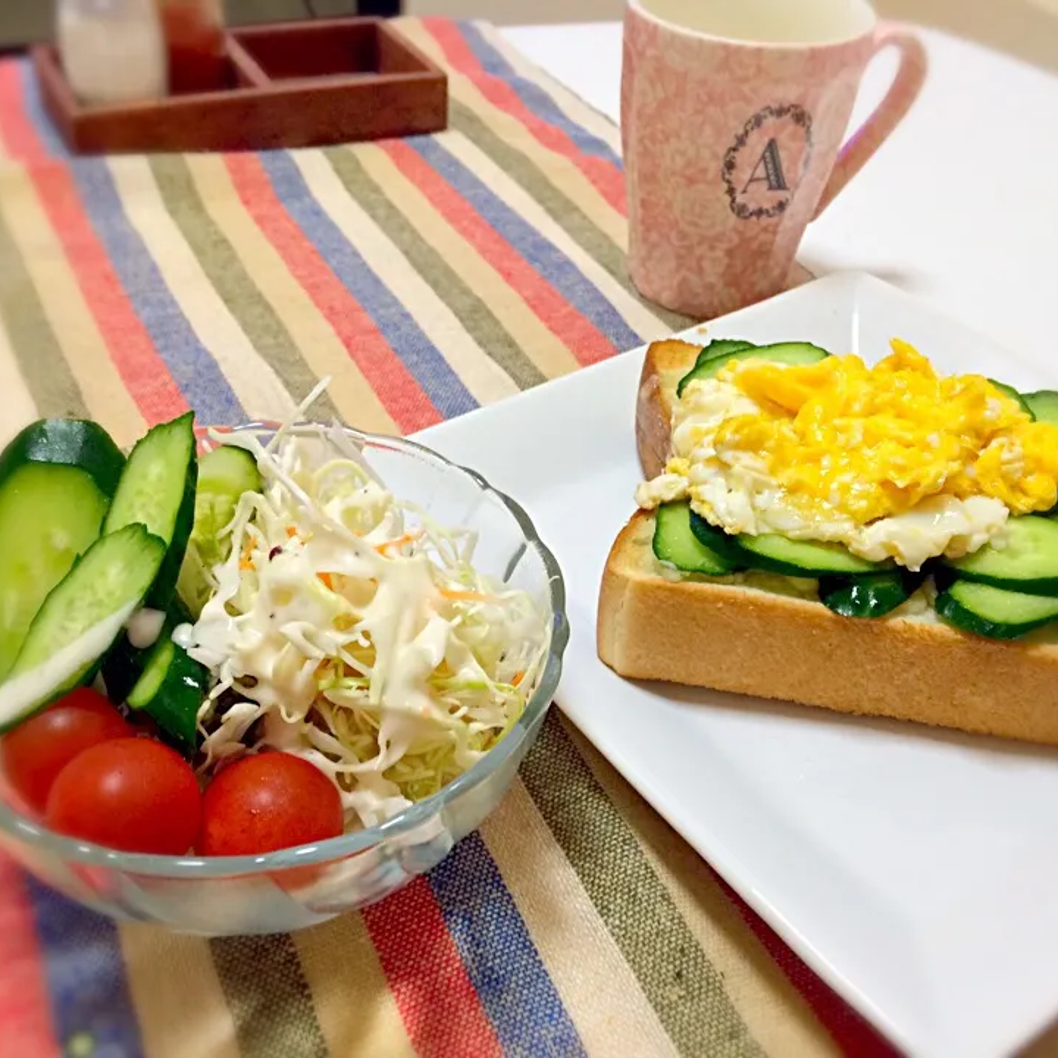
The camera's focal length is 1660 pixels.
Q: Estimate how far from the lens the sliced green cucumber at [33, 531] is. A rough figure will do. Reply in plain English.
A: Somewhere near 34 centimetres.
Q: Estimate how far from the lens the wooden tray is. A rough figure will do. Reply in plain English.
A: Somewhere near 61 centimetres.
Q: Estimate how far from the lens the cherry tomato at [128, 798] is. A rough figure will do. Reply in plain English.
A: Somewhere near 30 centimetres.
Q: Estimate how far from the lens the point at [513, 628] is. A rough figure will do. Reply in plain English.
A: Somewhere near 36 centimetres.
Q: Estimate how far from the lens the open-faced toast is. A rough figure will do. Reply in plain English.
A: Somewhere near 38 centimetres.
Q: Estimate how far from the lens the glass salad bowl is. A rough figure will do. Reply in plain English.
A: Somewhere near 30 centimetres.
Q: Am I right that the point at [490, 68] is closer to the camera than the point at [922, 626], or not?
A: No
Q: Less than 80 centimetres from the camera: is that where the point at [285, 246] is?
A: Yes
